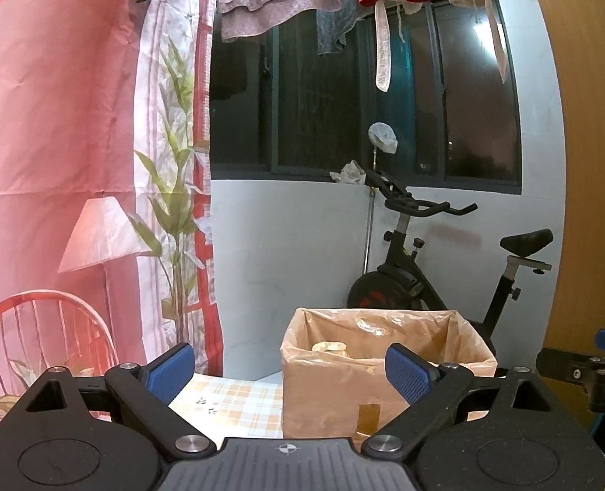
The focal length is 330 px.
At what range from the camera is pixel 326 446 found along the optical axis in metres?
0.057

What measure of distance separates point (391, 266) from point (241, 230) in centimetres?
73.7

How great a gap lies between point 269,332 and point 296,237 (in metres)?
0.485

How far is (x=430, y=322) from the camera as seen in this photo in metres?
0.549

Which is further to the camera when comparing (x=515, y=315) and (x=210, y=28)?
(x=515, y=315)

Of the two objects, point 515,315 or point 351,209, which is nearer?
point 515,315

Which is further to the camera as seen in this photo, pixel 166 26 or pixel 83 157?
pixel 166 26

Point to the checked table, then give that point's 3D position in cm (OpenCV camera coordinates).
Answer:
(234,398), at (-14.2, 32.3, 63.0)

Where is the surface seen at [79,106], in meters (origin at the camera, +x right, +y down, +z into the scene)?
(-0.369, -0.245, 0.422)

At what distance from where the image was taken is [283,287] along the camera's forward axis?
5.161 ft

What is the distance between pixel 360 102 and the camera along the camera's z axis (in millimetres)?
1981

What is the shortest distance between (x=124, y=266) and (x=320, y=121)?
151.0cm

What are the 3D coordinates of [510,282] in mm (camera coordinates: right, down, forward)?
(841, 133, 1122)

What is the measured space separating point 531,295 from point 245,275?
1336 mm

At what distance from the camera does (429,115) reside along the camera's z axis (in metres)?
1.758

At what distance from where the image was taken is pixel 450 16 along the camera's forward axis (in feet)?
4.877

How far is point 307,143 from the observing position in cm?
175.5

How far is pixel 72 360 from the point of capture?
0.419 metres
